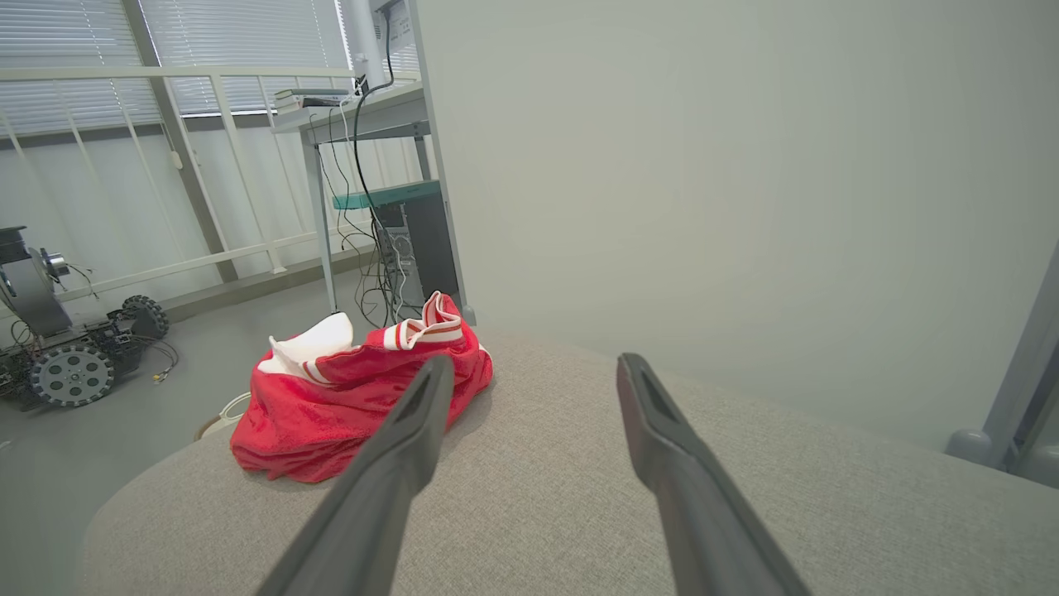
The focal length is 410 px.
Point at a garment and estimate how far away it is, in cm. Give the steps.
Position in the image: (348, 406)
Edges: (232, 434), (477, 338)
Span in the image = √((477 − 232)² + (434 − 338)²) = 263 px
Actual span ≈ 21.4 cm
Depth = focal length × actual span ÷ span in the image = 410 × 21.4 ÷ 263 = 33.4 cm
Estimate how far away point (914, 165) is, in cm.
43.4
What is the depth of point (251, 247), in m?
2.07
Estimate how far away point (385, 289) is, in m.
1.80
